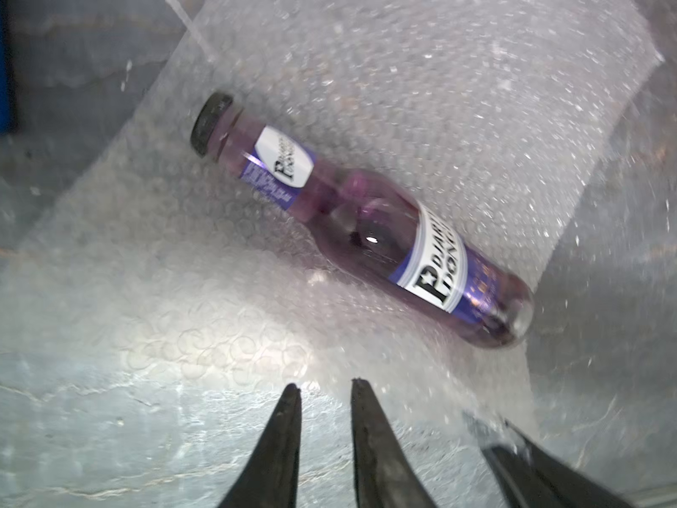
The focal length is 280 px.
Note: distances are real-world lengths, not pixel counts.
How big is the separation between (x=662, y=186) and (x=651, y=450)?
0.31 metres

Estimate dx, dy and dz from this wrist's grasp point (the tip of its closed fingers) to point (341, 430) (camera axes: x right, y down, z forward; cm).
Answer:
(0.6, 7.1, 11.2)

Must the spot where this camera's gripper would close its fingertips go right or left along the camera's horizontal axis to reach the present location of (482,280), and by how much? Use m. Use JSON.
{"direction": "right", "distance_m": 0.081}

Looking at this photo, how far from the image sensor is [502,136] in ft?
0.75

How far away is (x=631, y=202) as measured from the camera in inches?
11.99

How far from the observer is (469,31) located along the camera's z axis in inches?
8.09

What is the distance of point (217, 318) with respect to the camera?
0.17 metres

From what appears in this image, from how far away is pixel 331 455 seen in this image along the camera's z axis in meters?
0.21

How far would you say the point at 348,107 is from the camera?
0.18 m

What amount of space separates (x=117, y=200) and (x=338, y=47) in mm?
150

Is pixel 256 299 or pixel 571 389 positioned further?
pixel 571 389

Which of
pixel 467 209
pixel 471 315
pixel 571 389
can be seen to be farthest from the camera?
pixel 571 389

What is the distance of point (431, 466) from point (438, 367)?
0.08 meters

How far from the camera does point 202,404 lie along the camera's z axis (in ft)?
0.56

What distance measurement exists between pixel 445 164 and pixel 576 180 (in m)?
0.15

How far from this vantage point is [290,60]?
16.2cm

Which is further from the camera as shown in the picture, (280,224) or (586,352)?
(586,352)

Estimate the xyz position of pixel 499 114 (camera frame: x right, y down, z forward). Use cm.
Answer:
(12.6, -10.3, 22.5)

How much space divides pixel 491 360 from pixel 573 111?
217 mm

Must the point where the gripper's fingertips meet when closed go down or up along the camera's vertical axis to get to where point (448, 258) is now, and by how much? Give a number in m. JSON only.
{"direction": "up", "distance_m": 0.046}

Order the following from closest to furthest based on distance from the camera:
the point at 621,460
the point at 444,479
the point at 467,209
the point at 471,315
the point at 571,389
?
the point at 471,315 < the point at 467,209 < the point at 444,479 < the point at 571,389 < the point at 621,460

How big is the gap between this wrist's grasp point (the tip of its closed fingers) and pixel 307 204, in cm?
7.6

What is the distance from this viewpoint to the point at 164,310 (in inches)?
6.09

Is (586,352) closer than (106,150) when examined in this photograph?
No

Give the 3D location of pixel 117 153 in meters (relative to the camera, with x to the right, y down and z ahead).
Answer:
(-0.112, -0.047, 0.137)

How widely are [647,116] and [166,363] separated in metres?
0.47

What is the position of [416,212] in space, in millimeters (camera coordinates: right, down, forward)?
(38, -19, 142)
